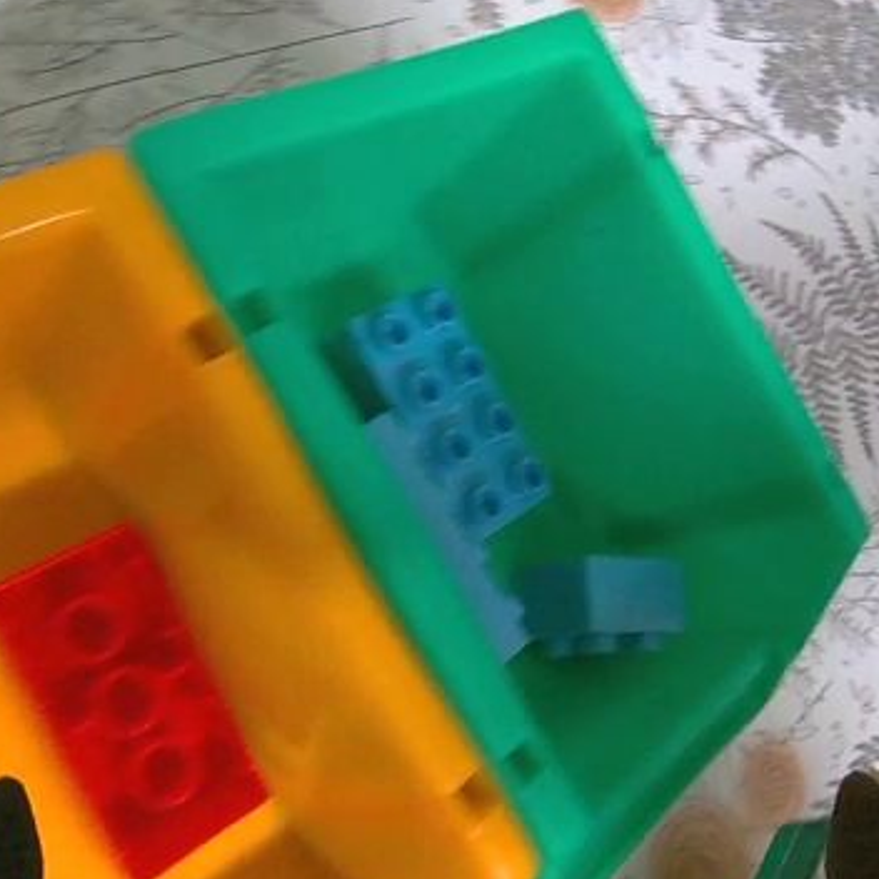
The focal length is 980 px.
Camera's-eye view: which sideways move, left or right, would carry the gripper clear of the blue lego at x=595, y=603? Left.
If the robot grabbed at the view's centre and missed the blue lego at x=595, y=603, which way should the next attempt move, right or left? Right.
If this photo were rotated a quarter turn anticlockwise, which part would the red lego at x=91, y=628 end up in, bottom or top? Bottom.
